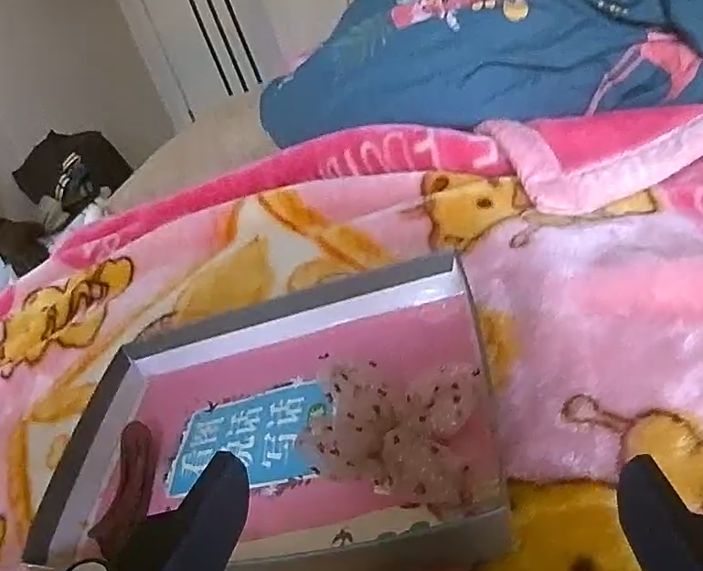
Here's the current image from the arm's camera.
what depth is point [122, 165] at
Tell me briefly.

The z-distance from the camera to point [122, 165] is 7.4 feet.

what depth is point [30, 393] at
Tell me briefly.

The z-distance from the camera to point [30, 393] is 1.8 feet.

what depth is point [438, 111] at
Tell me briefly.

The z-distance from the camera to point [438, 111] is 1.8 feet.

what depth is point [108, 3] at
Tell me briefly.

The z-distance from the camera to point [108, 3] is 9.5 feet.

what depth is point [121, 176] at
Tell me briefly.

The z-distance from the camera to point [121, 176] is 7.2 feet.

